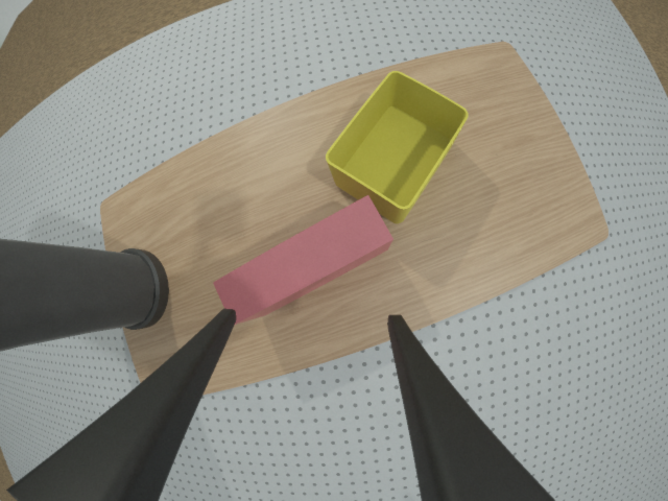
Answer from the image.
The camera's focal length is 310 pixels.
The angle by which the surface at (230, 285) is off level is 0°.
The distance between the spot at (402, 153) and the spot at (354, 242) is 5.0 inches.
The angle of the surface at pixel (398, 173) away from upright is 90°.
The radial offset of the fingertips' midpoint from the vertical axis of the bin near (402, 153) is 5.5 inches.
